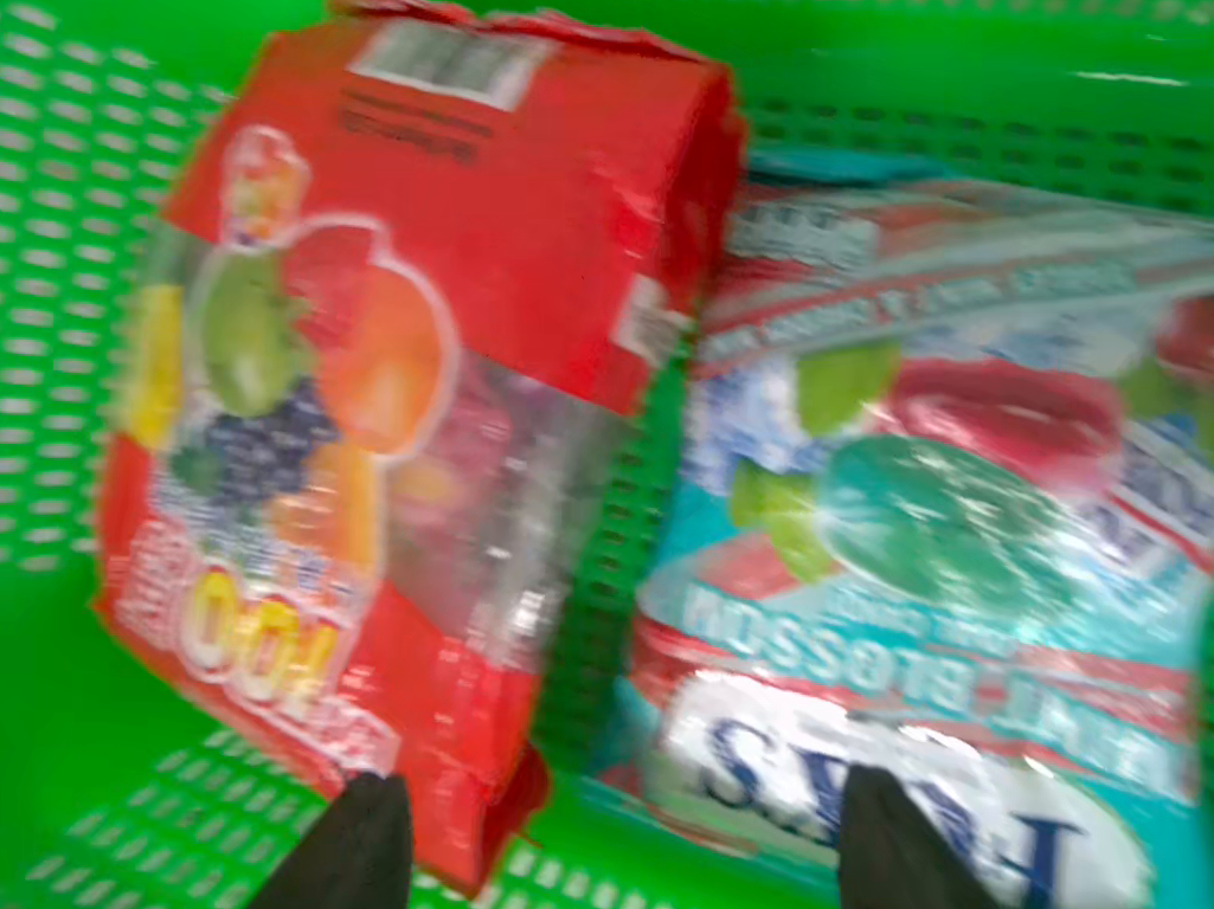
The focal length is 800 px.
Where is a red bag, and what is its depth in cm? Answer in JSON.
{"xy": [440, 245], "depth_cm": 16.2}
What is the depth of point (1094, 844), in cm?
15.0
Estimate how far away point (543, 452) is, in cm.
14.8
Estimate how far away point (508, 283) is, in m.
0.156
